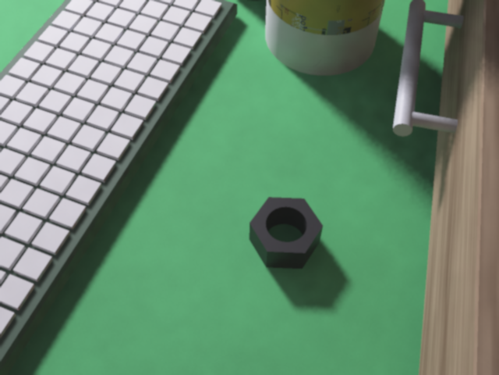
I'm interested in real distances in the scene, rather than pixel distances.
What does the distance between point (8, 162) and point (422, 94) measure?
297 millimetres

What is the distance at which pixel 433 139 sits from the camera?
0.441 metres

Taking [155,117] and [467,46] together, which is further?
[155,117]

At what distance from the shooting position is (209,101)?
0.460 m

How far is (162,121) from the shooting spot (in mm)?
434

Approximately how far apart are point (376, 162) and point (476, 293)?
0.620 ft

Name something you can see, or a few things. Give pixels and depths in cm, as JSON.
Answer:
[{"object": "nut", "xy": [291, 216], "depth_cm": 39.1}]

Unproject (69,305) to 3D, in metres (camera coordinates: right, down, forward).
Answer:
(-0.106, 0.069, 0.366)

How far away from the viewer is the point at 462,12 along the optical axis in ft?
1.373

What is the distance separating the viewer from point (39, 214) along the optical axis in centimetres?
38.2

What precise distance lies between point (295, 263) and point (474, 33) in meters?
0.170

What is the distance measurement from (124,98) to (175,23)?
85 mm

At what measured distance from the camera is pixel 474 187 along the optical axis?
0.942ft

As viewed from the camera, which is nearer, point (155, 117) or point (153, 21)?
point (155, 117)

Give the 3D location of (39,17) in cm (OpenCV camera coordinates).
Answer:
(-17.2, -13.9, 51.0)

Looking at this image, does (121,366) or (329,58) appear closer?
(121,366)

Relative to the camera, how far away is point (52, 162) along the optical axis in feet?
1.333

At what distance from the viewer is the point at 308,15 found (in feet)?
1.419
